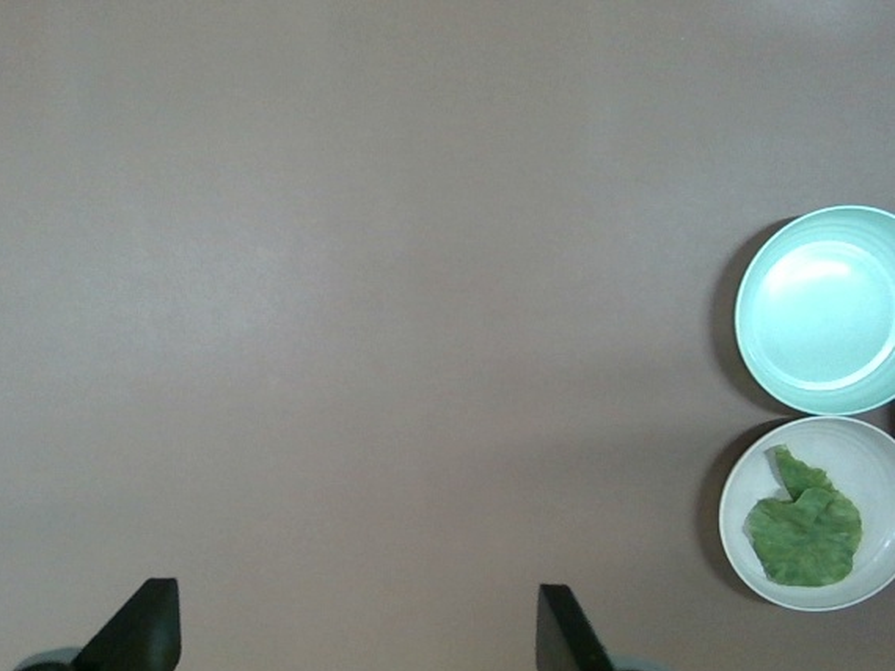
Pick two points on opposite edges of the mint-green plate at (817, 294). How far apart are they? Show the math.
Real size ≈ 19.0 cm
Edge pixels: (814, 212), (814, 412)
Size in the image = 412 - 212 = 200 px
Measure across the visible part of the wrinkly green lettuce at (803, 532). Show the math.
Real size ≈ 11.6 cm
Edge pixels: (783, 583), (827, 475)
Size in the image = √((827 - 783)² + (583 - 475)²) = 117 px
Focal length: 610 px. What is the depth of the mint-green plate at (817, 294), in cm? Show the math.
Distance = focal length · real size / size in the image = 610 · 19.0 / 200 = 58.0 cm
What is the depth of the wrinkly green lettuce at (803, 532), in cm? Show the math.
Distance = focal length · real size / size in the image = 610 · 11.6 / 117 = 60.5 cm
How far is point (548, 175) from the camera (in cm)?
58.8
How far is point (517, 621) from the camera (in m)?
0.634
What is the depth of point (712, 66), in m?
0.574
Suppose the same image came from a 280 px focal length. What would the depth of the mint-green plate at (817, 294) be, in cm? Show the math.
Distance = focal length · real size / size in the image = 280 · 19.0 / 200 = 26.6 cm
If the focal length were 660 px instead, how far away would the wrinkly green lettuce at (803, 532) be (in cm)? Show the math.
Distance = focal length · real size / size in the image = 660 · 11.6 / 117 = 65.4 cm
